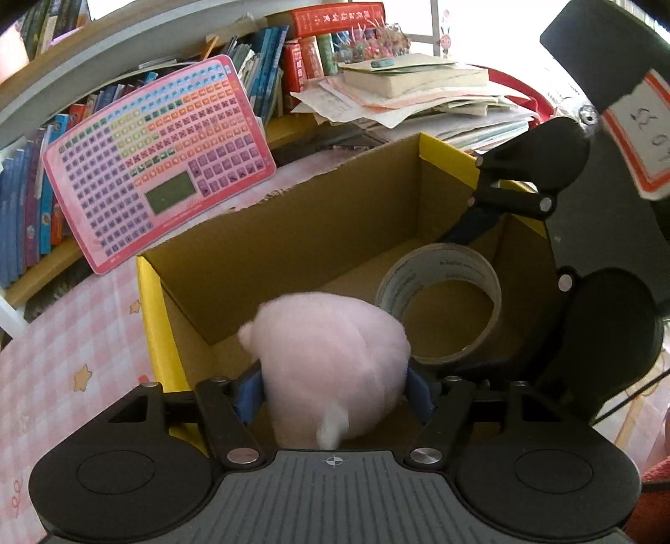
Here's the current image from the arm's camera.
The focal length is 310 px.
If I'm looking through this camera, how far away is point column 598, row 198?
Answer:
Approx. 0.088 meters
Can you measure point column 436, row 87 to point column 119, row 193?
Answer:
Approx. 0.473 meters
distance point column 598, row 198 and point column 326, row 88
Answer:
Approx. 0.473 meters
Find the distance between point column 546, row 274 and the camera.
Answer:
Approx. 0.183 meters
Point column 326, row 88 is how far from the camera?
Answer:
Approx. 0.439 meters
Which is further off, point column 536, row 255 or point column 119, row 193?
Answer:
Point column 119, row 193
What's the distance from my viewpoint to point column 362, row 268?
Answer:
Approx. 0.286 meters
